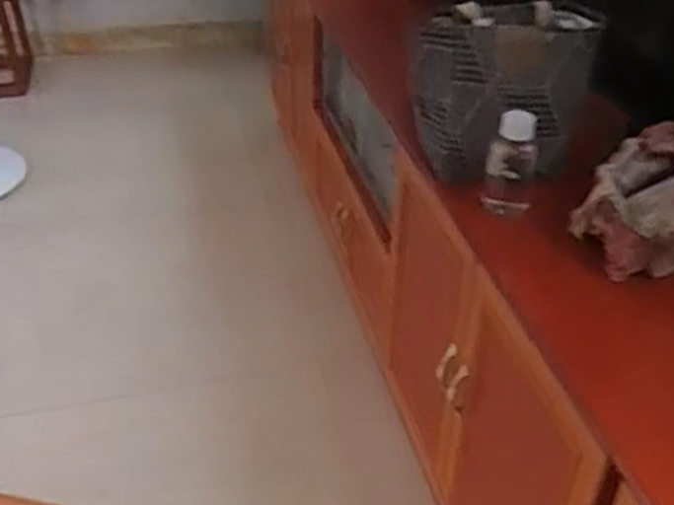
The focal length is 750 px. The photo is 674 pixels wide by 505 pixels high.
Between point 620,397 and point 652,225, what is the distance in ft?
0.79

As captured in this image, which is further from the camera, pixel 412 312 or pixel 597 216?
pixel 412 312

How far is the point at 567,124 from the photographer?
1.17 m

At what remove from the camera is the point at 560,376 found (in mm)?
1043

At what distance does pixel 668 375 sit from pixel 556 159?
385 millimetres

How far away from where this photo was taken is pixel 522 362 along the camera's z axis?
1.07m

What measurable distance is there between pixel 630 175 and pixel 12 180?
2003 millimetres

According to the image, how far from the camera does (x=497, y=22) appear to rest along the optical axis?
1.08m

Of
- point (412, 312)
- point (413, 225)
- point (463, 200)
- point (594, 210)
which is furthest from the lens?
point (412, 312)

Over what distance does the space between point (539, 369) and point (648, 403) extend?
15.2cm

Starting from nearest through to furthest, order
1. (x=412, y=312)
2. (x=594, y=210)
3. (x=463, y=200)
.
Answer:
(x=594, y=210) < (x=463, y=200) < (x=412, y=312)

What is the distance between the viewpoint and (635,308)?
1.01 metres

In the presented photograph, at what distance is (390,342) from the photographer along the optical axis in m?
1.63

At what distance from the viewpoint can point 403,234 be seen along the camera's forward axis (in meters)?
1.43

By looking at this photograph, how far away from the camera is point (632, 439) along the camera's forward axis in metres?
0.98

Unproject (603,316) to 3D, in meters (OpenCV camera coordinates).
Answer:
(0.370, 0.088, 1.028)

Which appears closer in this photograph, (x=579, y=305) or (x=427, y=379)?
(x=579, y=305)

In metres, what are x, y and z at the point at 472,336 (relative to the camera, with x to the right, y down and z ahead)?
(0.208, 0.130, 1.146)

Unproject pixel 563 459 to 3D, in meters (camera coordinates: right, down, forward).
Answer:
(0.335, 0.305, 1.095)

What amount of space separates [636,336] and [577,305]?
90 millimetres

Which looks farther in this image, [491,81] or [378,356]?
[378,356]

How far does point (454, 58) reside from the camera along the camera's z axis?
1.09 m

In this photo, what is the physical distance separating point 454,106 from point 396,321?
59.6cm
